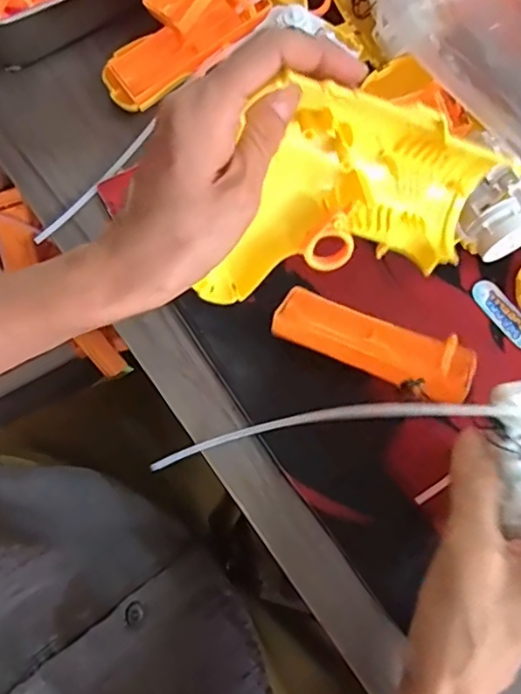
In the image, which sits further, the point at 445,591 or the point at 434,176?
the point at 434,176

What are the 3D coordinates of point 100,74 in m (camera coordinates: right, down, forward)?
(-0.106, -0.180, 0.392)

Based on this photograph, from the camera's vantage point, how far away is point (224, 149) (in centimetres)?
24.0

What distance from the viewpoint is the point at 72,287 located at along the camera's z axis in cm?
25.4

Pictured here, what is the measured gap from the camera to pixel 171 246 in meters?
0.24

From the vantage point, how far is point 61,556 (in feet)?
1.08

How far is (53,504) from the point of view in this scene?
345 millimetres

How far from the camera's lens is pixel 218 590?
0.39 meters

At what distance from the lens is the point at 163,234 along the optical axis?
0.24m

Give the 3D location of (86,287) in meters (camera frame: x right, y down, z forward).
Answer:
(-0.073, -0.025, 0.253)

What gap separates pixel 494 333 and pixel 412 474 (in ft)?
0.34

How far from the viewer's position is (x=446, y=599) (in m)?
0.25

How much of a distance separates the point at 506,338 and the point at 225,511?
0.28 meters

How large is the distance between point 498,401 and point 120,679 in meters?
0.24

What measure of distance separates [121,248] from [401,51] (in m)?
0.25

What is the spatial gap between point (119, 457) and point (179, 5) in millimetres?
330

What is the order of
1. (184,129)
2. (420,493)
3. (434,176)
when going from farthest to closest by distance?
(420,493) → (434,176) → (184,129)

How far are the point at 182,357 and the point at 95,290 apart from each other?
0.362 feet

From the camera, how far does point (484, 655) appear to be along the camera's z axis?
24.7cm

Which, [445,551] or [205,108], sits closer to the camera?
[205,108]

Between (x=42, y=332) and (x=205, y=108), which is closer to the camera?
(x=205, y=108)

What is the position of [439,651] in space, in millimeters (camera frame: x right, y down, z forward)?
(73, 124, 252)

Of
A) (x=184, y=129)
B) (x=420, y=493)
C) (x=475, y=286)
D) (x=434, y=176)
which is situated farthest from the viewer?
(x=475, y=286)
